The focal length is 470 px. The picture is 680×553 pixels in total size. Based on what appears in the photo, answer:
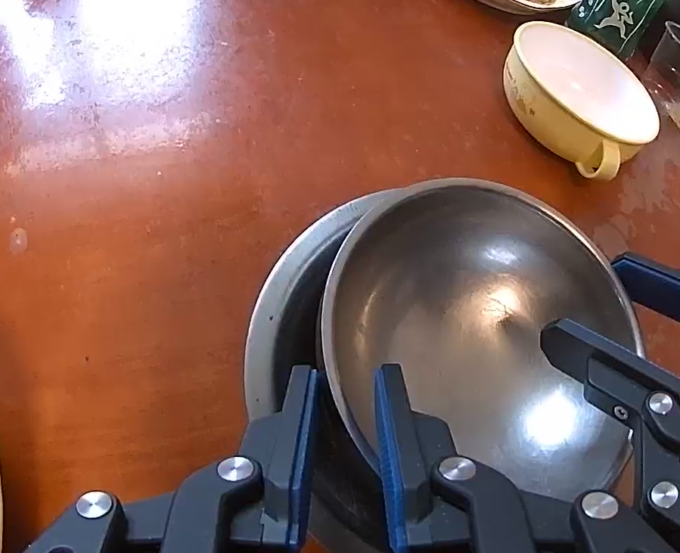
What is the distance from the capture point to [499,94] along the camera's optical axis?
0.285 meters

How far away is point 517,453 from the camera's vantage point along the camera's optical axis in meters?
0.143

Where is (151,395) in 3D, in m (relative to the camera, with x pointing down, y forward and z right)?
(0.046, 0.164, -0.072)

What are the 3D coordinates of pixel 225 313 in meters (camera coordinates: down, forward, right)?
(0.015, 0.184, -0.047)

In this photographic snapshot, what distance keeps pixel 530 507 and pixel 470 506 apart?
1.3 centimetres

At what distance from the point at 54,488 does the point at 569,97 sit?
379mm

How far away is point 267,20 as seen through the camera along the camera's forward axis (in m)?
0.277

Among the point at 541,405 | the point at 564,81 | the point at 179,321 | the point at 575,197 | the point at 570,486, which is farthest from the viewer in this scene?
the point at 564,81

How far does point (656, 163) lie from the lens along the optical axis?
0.965 feet

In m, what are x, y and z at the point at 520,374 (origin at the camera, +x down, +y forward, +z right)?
(0.037, 0.159, 0.066)

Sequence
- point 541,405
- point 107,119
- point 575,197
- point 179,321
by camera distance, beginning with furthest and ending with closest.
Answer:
point 575,197 > point 107,119 > point 179,321 > point 541,405

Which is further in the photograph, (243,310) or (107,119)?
(107,119)

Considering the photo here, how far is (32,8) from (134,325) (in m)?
0.282

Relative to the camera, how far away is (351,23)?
0.959ft

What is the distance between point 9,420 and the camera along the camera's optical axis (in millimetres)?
145

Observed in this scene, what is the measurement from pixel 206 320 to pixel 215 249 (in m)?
0.033

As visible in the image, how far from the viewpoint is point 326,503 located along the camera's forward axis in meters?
0.114

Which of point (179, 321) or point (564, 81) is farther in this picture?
point (564, 81)

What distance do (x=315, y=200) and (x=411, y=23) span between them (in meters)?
0.188

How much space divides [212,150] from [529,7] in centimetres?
27.5

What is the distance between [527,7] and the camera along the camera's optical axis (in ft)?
1.049

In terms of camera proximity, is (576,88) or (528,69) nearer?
(528,69)

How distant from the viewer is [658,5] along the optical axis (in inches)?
10.74
